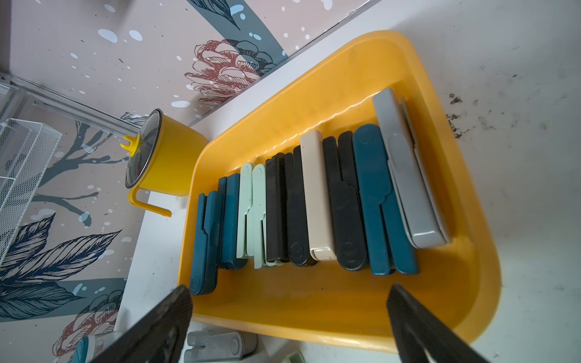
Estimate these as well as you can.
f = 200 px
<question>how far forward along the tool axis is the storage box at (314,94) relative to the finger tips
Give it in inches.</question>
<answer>Around 8.3 in.</answer>
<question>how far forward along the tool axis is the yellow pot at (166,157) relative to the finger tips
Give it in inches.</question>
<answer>Around 12.6 in.</answer>
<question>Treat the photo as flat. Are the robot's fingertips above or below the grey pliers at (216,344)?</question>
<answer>Above.</answer>
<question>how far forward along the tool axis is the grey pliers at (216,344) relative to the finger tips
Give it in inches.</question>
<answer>Around 3.6 in.</answer>
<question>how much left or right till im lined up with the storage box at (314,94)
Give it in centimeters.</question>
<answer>Right: 3.0 cm.</answer>
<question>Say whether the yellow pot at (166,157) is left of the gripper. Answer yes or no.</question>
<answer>Yes.</answer>
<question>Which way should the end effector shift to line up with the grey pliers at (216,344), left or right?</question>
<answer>Left.</answer>
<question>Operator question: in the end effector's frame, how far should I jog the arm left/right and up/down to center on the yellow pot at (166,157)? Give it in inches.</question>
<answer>Left: 9.8 in and down: 2.3 in.</answer>
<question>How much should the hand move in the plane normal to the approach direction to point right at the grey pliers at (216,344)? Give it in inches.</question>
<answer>Left: 3.9 in and down: 8.8 in.</answer>
